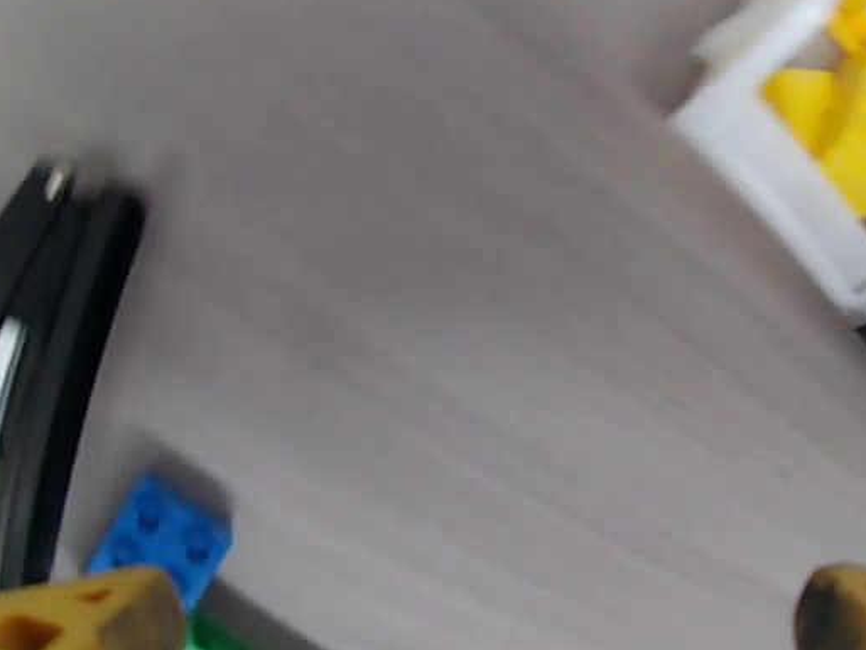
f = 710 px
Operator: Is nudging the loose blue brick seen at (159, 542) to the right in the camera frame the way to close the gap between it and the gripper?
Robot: yes
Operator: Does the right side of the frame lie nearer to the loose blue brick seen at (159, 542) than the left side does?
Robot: no
